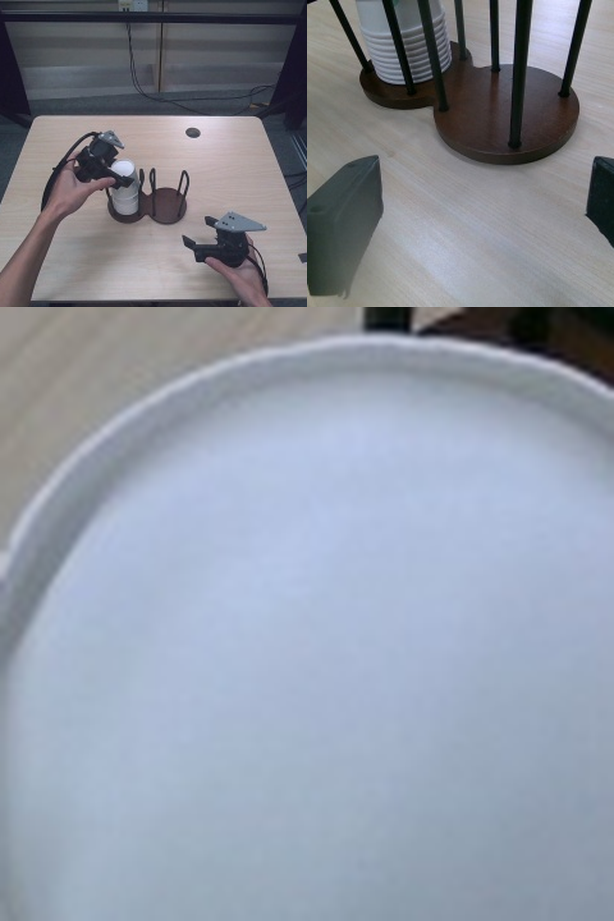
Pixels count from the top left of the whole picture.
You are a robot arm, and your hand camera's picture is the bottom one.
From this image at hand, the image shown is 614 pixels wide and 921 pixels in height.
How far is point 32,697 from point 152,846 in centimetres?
1.2

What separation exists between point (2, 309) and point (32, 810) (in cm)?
22.3

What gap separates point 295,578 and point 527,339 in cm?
19.9

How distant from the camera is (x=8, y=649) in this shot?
0.261 ft

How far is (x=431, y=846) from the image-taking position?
7.6 cm

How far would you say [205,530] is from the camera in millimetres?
82

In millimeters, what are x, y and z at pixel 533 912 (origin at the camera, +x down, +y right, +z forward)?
(17, 13, 75)

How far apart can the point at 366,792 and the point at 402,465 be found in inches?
0.84

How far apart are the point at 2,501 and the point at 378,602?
195 mm

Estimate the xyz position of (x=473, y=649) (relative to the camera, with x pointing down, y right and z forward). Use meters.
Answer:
(0.002, 0.010, 0.080)

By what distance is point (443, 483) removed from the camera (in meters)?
0.08

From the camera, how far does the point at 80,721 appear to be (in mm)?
78

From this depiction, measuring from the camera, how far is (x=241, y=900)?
7.5cm

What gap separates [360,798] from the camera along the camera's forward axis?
0.08m

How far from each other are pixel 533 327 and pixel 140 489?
0.649 ft

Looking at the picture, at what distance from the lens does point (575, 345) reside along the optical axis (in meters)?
0.27

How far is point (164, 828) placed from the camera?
0.249 ft

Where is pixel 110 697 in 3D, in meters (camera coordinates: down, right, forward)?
(0.005, -0.012, 0.079)
